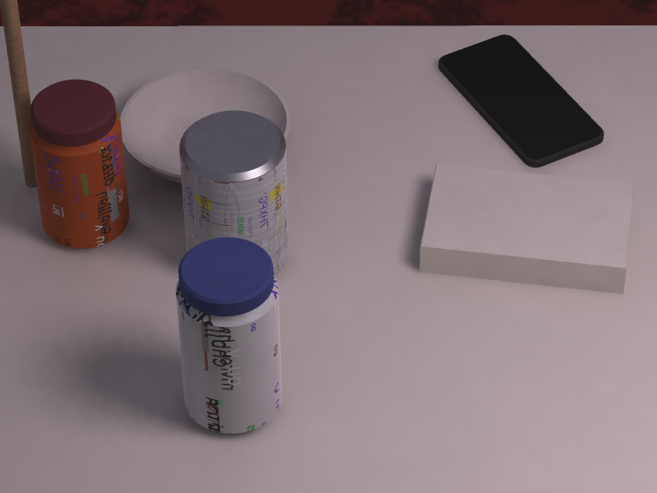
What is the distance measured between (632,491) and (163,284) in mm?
373

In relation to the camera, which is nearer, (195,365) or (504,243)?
(195,365)

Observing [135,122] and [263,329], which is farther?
[135,122]

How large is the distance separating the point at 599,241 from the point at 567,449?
17.6 cm

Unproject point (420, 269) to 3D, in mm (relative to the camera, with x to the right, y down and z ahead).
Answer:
(66, 17, 1623)

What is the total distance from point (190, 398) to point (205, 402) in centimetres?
1.7

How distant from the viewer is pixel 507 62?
5.845ft

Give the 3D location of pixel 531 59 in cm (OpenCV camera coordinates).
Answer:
(16.1, -14.8, 178.4)

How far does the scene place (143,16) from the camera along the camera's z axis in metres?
2.961

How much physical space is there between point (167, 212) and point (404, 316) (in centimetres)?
20.4

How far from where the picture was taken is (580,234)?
63.51 inches

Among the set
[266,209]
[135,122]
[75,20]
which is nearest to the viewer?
[266,209]

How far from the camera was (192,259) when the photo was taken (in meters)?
1.454

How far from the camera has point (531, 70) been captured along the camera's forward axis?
1.775 metres

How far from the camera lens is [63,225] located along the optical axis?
5.332 ft

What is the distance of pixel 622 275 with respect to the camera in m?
1.595

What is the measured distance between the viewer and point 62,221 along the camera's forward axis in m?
1.623
